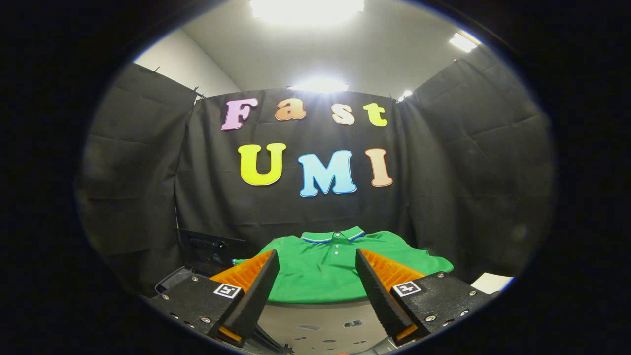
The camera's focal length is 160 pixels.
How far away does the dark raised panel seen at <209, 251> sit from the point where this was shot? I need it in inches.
Around 17 in
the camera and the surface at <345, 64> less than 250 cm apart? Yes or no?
Yes
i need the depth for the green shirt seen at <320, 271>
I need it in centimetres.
Around 26 cm
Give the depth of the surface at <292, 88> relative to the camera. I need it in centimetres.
Around 115 cm
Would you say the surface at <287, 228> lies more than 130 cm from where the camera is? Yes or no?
No
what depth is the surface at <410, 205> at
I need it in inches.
Around 38 in
